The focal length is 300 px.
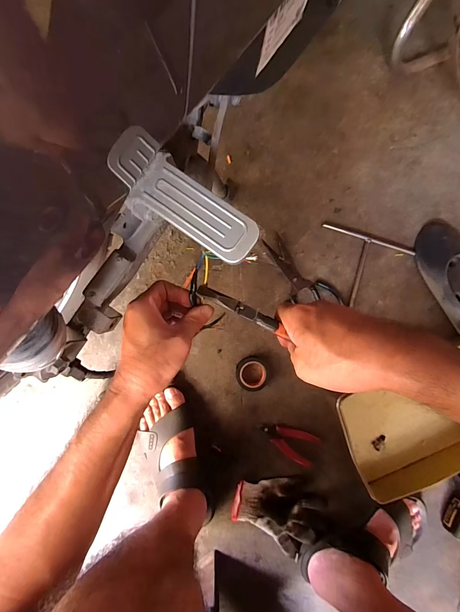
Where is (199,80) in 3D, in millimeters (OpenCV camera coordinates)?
(-42, -308, 406)

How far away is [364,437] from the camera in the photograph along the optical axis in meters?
0.59

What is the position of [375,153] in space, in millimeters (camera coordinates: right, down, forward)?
(296, -312, 608)

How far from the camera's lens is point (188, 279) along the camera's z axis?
56.2cm

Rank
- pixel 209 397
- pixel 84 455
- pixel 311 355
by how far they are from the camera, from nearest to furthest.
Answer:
pixel 311 355 → pixel 84 455 → pixel 209 397

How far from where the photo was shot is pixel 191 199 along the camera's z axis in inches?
9.21

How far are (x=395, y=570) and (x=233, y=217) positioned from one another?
78.7cm

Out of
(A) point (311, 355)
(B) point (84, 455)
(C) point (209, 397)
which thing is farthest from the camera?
(C) point (209, 397)

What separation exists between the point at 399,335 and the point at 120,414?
0.24 metres

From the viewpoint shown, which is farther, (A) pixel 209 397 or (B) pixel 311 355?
(A) pixel 209 397

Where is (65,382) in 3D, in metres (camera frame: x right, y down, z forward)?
(-0.308, 0.143, 0.557)

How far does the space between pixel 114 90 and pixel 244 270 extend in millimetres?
332

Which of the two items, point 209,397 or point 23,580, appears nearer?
point 23,580

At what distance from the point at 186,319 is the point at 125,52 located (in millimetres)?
327

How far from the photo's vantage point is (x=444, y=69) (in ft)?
2.05

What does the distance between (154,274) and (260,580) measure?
63.9cm

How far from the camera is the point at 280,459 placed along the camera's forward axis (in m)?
0.56

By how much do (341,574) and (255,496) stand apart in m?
0.18

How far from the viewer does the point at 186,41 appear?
0.37 metres

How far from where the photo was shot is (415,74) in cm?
63.1

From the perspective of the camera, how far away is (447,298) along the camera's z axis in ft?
1.89

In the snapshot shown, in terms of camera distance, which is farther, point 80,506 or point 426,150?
point 426,150

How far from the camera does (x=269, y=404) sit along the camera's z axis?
0.58 metres
